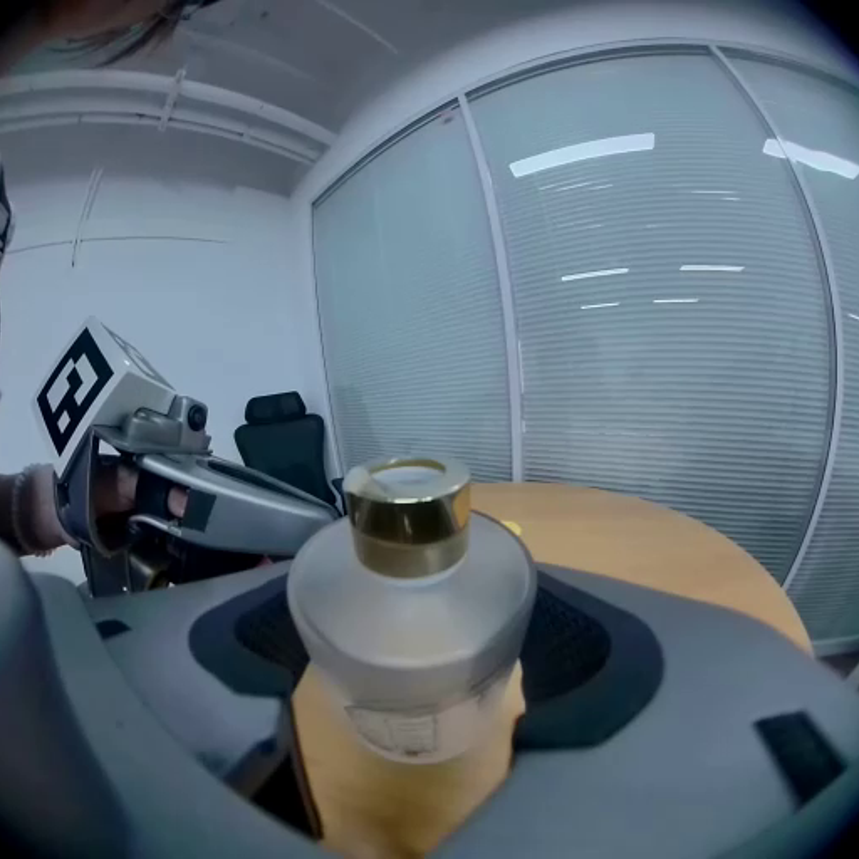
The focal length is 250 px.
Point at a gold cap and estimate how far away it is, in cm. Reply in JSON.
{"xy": [408, 512], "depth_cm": 6.0}
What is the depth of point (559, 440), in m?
0.775
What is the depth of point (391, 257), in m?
1.003
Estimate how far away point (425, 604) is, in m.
0.062
